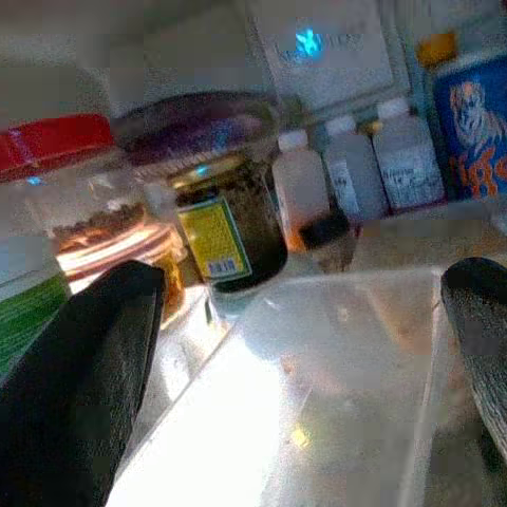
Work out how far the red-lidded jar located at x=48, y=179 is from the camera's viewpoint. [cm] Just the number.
27.4
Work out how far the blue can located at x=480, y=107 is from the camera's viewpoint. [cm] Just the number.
29.7
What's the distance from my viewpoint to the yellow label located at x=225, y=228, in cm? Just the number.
27.1
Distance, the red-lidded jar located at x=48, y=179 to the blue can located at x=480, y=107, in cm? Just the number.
29.6
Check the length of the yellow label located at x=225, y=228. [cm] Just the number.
5.4
